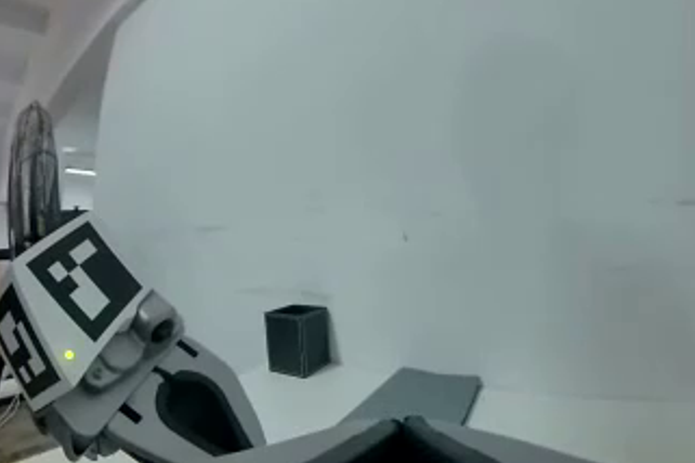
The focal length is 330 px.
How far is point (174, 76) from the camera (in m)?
0.937
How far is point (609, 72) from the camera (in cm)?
44.4
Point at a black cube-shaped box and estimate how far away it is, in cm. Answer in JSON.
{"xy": [293, 338], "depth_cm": 59.8}
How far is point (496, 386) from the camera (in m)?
0.529
